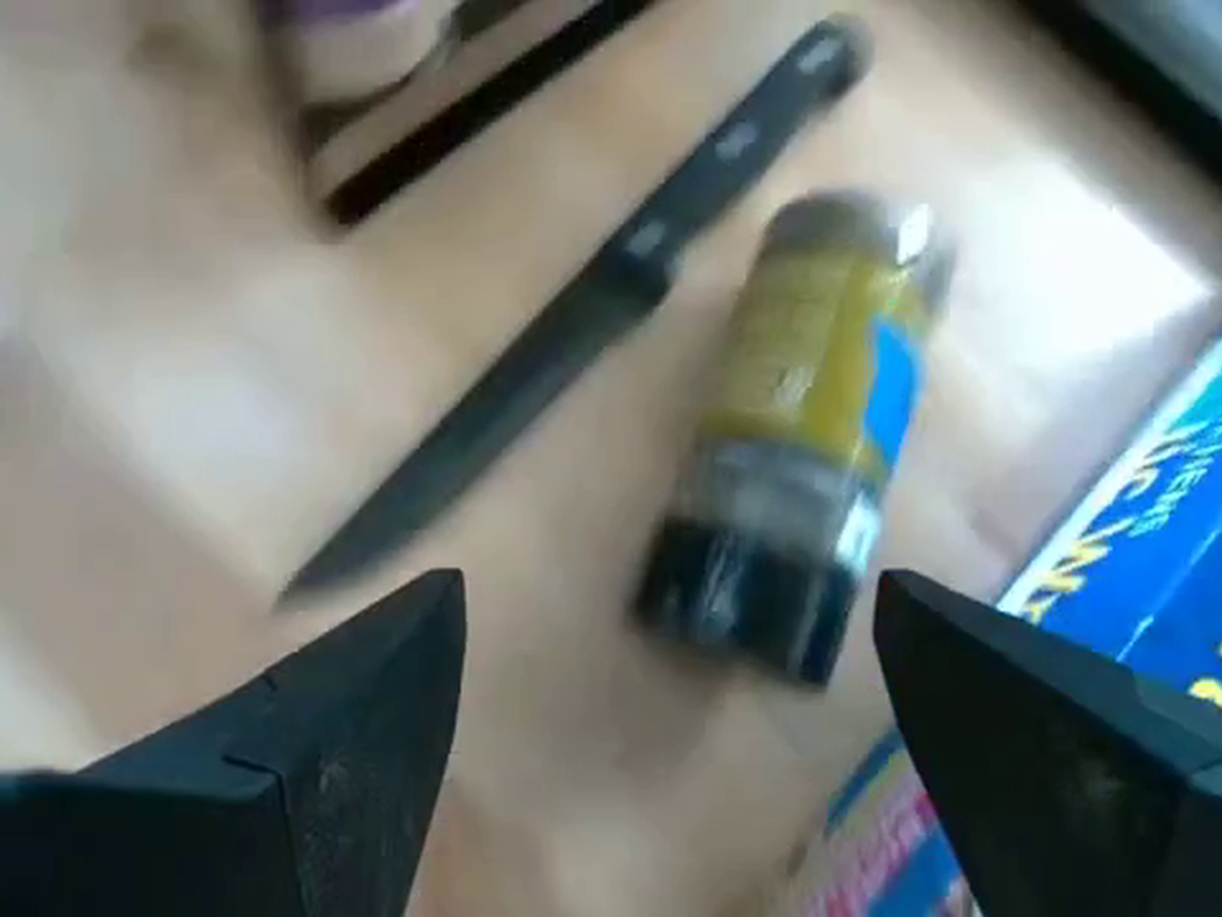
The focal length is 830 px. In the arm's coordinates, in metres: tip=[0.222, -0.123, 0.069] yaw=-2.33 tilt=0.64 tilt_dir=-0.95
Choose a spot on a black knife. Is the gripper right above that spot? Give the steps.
Black knife: at (614, 294)
Spot straight below the gripper: (596, 636)
Error right in the picture ≈ 0.004 m
Error up in the picture ≈ 0.083 m
Picture right, in the arm's axes = (cos(yaw), sin(yaw)) = (cos(-2.33), sin(-2.33)) = (-0.688, -0.725)
Picture up, in the arm's axes = (-sin(yaw), cos(yaw)) = (0.725, -0.688)
Move = error right * picture right + error up * picture up = 0.004 * (-0.688, -0.725) + 0.083 * (0.725, -0.688) = (0.057, -0.060) m
Goal = tip + move = (0.222, -0.123) + (0.057, -0.060) = (0.279, -0.183) m
Length of the move = sqrt(0.057^2 + (-0.060)^2) = 0.083 m
Lined up (within 0.02 m)? 0.083 >= 0.02, so no
